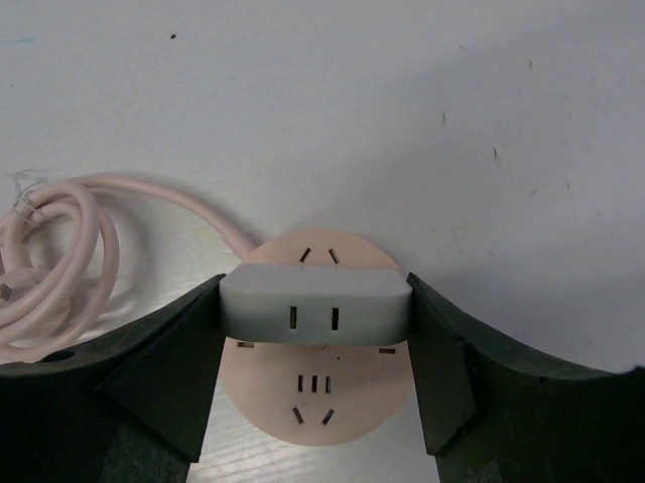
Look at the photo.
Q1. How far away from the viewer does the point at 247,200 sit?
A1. Looks like 9 inches.

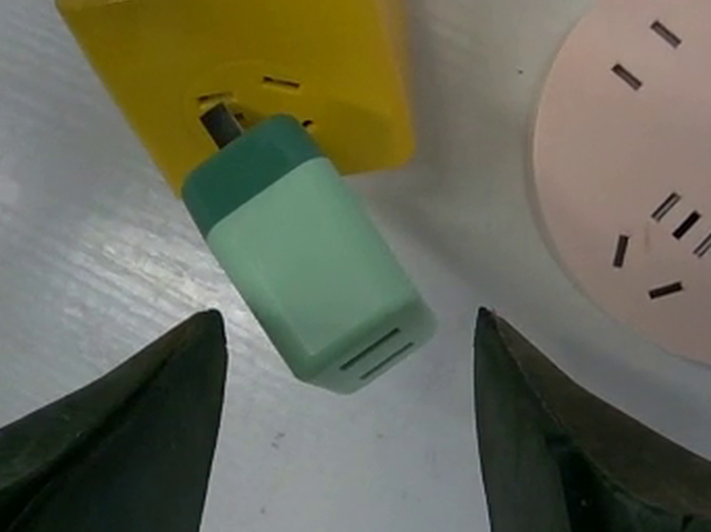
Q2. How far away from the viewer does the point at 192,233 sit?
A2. Looks like 9 inches.

